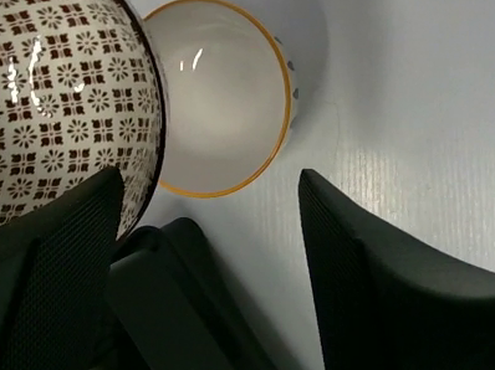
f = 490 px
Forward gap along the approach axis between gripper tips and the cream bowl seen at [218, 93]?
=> 138 mm.
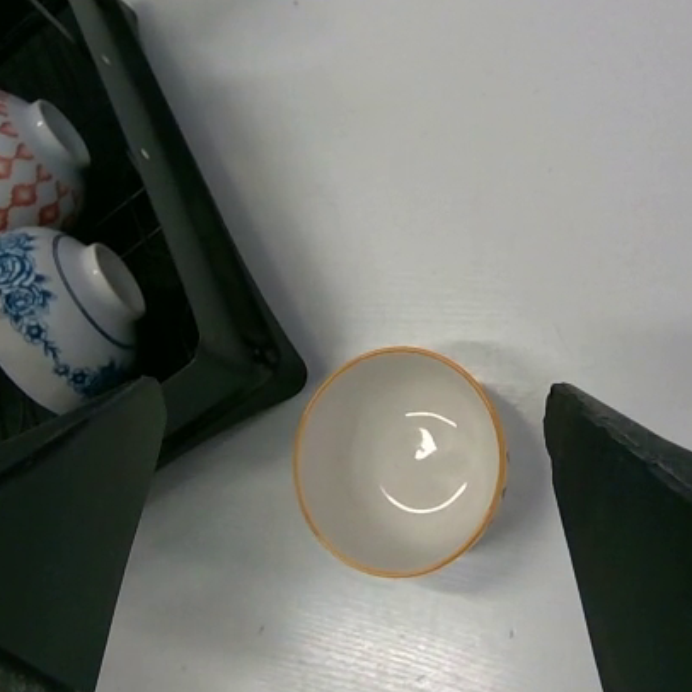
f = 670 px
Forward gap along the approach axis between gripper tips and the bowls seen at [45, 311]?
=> 133 mm.
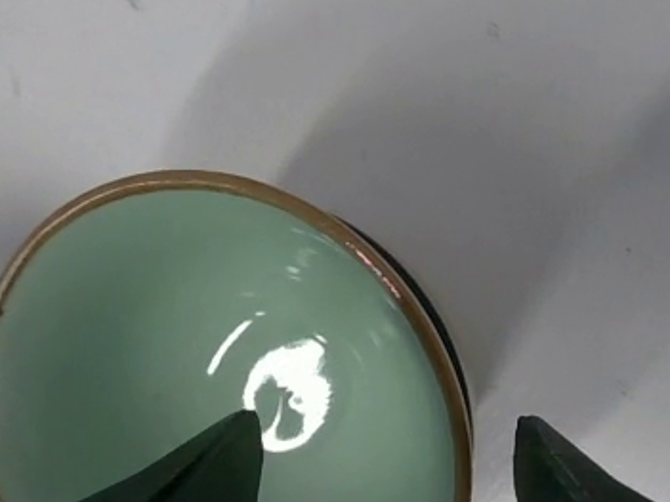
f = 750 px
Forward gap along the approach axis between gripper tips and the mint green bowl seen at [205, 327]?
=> 40 mm.
